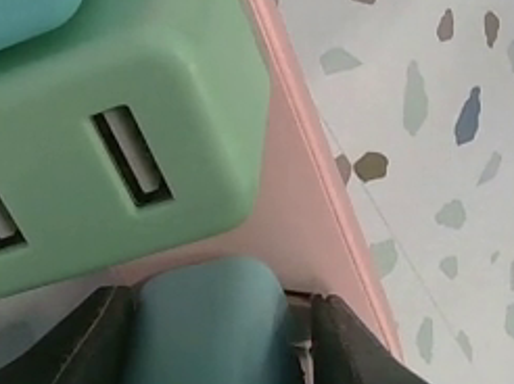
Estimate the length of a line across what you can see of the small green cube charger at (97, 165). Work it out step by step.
True span ≈ 2.6 cm
Opposite edges: (35, 41), (142, 255)
Apparent span = √((142 - 35)² + (255 - 41)²) = 239 px
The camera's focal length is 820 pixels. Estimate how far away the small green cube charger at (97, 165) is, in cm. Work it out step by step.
Distance from the camera = focal length × true span / apparent span = 820 × 2.6 / 239 = 8.9 cm
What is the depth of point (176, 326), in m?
0.127
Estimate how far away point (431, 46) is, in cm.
23.7
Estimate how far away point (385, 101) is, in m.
0.224
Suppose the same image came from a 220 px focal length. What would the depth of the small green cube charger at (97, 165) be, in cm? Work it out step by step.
Distance from the camera = focal length × true span / apparent span = 220 × 2.6 / 239 = 2.4 cm
